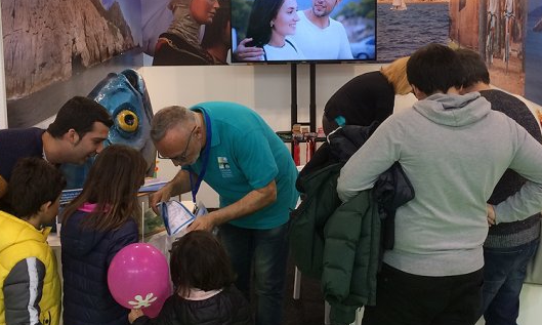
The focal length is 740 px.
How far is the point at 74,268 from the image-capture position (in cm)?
244

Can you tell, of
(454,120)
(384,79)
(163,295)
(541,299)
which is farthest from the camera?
(384,79)

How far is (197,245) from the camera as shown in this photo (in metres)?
2.27

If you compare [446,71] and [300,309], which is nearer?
[446,71]

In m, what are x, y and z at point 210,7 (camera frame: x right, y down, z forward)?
(-0.46, -1.17, 5.58)

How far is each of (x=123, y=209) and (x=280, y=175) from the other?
0.77 m

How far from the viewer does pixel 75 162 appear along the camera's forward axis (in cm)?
245

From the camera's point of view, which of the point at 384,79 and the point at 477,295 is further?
the point at 384,79

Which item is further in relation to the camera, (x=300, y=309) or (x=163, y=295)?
(x=300, y=309)

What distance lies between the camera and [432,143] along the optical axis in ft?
6.76

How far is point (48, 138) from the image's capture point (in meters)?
2.40

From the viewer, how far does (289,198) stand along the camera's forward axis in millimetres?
2989

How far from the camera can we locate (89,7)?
404 centimetres

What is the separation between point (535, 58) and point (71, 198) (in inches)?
87.2

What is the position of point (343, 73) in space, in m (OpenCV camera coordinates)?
(0.57, -0.69, 5.72)

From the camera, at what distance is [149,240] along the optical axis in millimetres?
2724

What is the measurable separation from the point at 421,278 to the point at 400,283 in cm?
7

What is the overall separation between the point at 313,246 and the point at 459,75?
70 cm

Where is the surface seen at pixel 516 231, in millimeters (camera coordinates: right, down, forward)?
(848, 237, 2533)

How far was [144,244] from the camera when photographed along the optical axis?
237 centimetres

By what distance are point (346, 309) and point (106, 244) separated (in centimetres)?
79

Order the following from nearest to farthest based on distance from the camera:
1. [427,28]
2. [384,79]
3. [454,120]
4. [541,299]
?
1. [454,120]
2. [541,299]
3. [384,79]
4. [427,28]

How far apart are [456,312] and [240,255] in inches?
40.3
